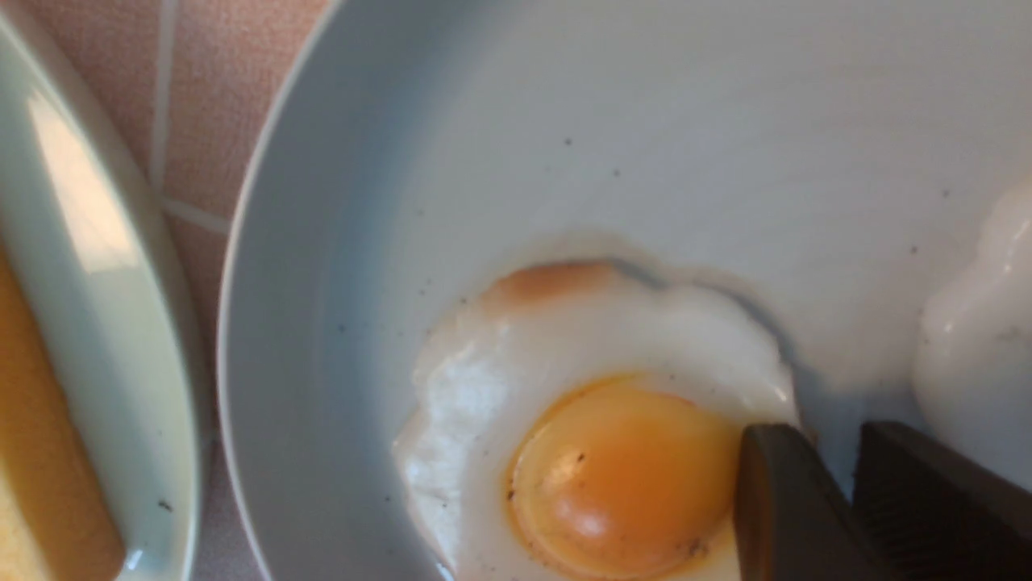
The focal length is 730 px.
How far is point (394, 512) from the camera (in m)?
0.13
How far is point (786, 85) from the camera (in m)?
0.11
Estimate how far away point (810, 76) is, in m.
0.11
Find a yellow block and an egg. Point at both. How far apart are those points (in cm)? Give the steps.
Yellow block: at (59, 535), depth ≈ 12.5 cm
Egg: at (597, 374), depth ≈ 11.4 cm
Offset in the image plane ≈ 9.5 cm
Depth offset = 12.5 − 11.4 = 1.1 cm
Straight-line distance = √(offset in the image plane² + depth offset²) = √(9.5² + 1.1²) = 9.6 cm
